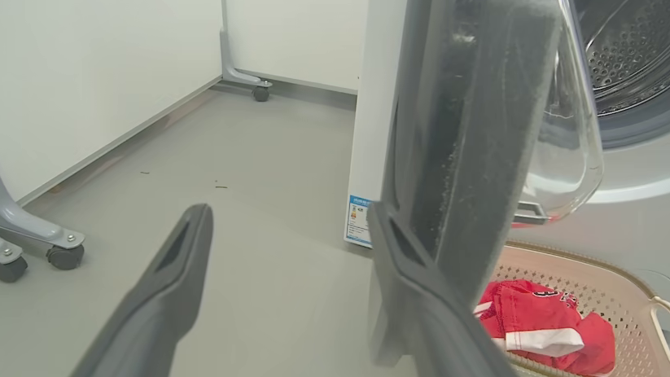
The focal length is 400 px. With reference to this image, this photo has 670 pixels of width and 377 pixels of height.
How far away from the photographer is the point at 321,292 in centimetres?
68.7

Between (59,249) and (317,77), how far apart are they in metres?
0.872

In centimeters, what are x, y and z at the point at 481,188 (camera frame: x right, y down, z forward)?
(4.5, 0.0, 12.9)

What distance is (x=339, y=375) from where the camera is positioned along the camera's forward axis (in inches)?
22.66

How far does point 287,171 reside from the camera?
100.4cm

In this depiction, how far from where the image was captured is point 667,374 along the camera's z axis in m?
0.518

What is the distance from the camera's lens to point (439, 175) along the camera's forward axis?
0.430 ft

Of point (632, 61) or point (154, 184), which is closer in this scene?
point (632, 61)

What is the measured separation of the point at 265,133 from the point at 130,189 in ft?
1.357

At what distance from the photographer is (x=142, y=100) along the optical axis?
1.019 metres

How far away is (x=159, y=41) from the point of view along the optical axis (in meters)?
1.010

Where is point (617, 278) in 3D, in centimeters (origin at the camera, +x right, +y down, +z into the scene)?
(41.4, 13.1, 63.4)

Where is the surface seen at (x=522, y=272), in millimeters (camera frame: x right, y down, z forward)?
(309, 138, 707)

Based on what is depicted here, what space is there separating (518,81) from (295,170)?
90.0 centimetres

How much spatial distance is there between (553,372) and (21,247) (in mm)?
872

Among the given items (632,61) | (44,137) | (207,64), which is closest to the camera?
(632,61)

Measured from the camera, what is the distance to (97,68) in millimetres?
851

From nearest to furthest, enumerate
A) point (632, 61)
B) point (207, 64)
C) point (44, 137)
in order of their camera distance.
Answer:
point (632, 61) < point (44, 137) < point (207, 64)

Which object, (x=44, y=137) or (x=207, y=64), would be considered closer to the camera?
(x=44, y=137)

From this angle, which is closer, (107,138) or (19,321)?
(19,321)

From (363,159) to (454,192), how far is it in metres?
0.580

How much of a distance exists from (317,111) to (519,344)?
92.3 cm

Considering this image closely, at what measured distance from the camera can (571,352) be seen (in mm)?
556
